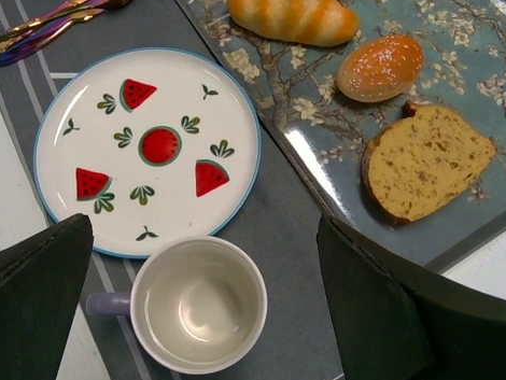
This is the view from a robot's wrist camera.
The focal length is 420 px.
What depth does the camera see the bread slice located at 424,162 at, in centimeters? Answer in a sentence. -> The camera is separated from the bread slice located at 424,162 by 35.8 cm.
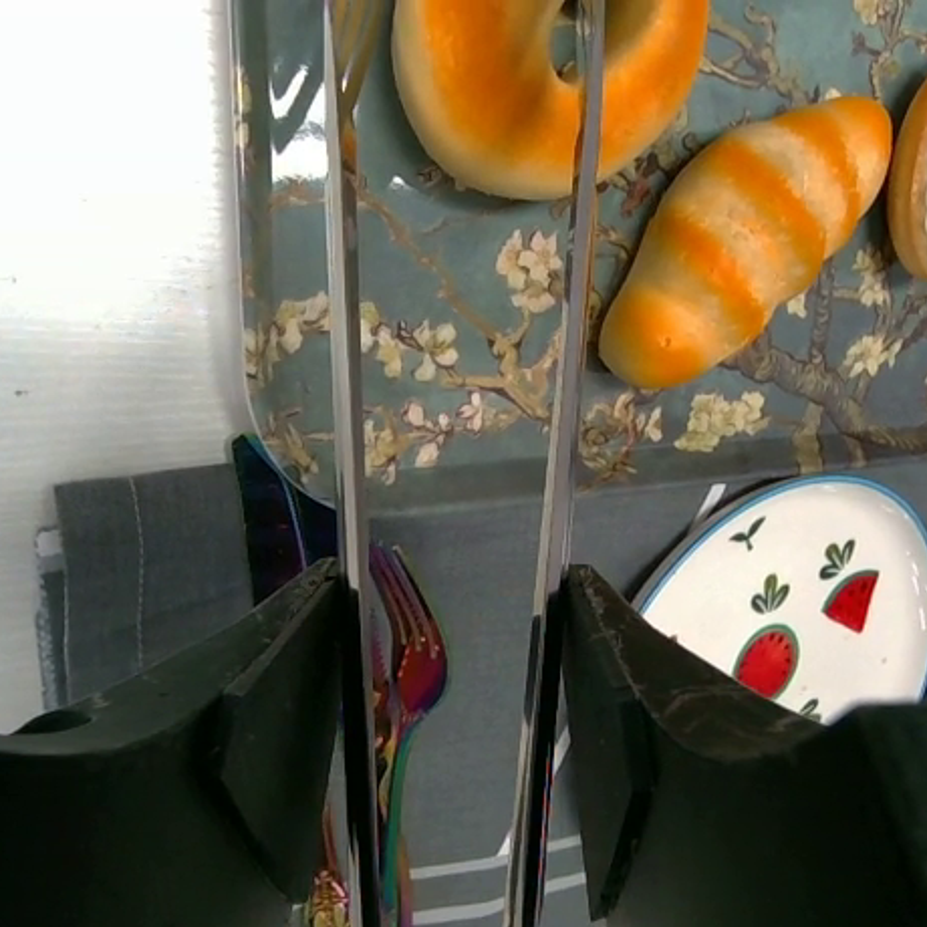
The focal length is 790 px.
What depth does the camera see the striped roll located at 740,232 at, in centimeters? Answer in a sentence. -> The camera is separated from the striped roll located at 740,232 by 24.5 cm.
